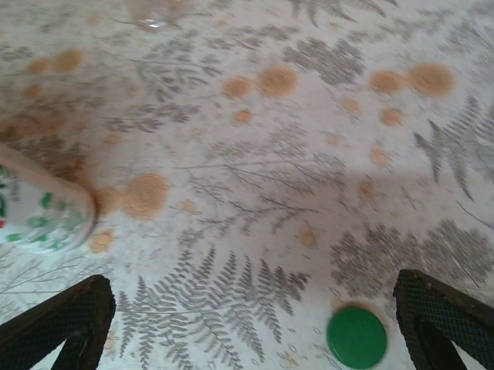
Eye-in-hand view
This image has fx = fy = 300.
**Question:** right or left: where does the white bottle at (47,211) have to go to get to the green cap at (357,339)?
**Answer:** right

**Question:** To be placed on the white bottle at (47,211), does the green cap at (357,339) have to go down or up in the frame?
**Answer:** up

